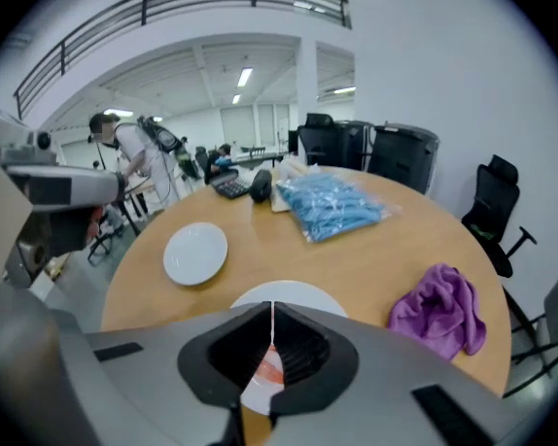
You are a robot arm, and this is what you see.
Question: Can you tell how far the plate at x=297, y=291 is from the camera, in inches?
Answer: I'd estimate 7.1 in.

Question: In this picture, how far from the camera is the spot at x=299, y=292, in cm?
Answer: Somewhere near 17.8 cm.

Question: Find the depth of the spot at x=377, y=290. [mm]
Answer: 178 mm, roughly.

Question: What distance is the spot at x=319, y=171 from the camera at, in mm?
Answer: The camera is 493 mm from the spot at x=319, y=171.

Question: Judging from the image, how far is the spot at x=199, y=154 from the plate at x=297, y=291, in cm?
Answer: Around 309.3 cm, point to point.

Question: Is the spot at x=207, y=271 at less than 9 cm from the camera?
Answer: No

